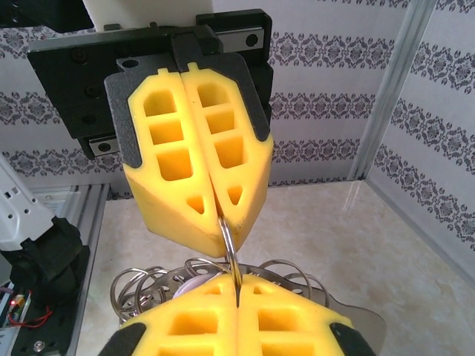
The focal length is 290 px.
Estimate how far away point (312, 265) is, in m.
0.580
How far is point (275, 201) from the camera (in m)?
0.744
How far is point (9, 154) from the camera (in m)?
0.646
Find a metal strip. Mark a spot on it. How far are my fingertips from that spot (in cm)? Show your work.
Where the fingertips would meet: pixel (239, 291), depth ~ 9.3 cm
Metal strip: pixel (419, 11), depth ~ 65.6 cm
Ahead = object depth - fingertip depth = 65.6 - 9.3 = 56.3 cm
Right of the fingertips ~ 41.3 cm
Down from the fingertips ~ -42.1 cm
Total distance = sqrt(ahead**2 + right**2 + down**2) = sqrt(56.3**2 + 41.3**2 + (-42.1)**2) = 81.5 cm
